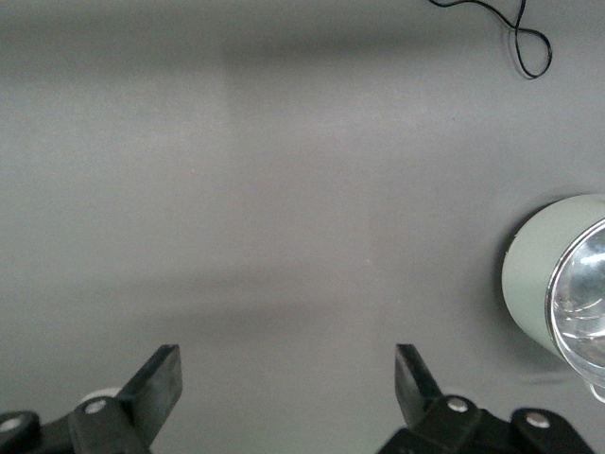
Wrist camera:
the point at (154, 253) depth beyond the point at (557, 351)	4 inches
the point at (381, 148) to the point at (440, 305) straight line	11 inches
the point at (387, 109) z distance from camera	21 inches
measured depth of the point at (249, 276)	23 inches
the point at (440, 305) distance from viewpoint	23 inches
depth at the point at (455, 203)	22 inches
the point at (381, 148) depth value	22 inches
